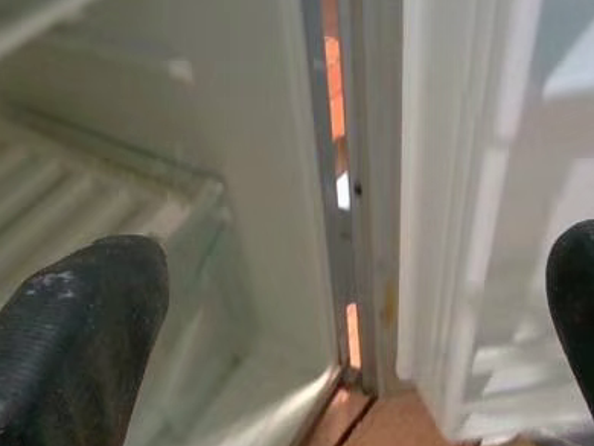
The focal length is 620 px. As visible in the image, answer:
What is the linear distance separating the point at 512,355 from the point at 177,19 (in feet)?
1.083

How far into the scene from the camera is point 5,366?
62 millimetres

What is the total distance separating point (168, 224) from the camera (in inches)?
17.83

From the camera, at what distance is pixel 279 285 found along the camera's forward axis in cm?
56.1

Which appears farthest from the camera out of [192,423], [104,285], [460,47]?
[192,423]

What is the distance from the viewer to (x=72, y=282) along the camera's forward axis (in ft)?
0.247

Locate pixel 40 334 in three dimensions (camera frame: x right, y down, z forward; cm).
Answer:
(-2.7, 1.2, 6.6)

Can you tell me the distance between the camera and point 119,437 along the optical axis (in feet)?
0.276

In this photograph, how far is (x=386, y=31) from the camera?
0.327 meters

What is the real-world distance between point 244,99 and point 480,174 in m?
0.179

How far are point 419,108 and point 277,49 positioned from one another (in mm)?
97

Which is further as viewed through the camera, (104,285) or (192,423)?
(192,423)

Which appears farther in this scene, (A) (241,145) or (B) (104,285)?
(A) (241,145)

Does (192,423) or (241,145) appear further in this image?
(192,423)

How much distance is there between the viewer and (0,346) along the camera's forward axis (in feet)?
0.213

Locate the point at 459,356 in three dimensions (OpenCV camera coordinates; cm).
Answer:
(11.4, 9.4, 43.0)

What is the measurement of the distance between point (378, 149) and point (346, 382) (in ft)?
1.105

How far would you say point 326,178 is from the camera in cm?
43.7

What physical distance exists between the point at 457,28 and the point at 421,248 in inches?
6.65

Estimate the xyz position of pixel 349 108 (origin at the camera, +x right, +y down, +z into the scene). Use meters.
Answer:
(0.032, -0.069, 0.378)

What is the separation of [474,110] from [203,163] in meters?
0.257

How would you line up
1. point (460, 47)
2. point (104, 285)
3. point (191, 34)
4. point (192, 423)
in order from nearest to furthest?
point (104, 285), point (460, 47), point (191, 34), point (192, 423)

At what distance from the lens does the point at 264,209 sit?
492 mm
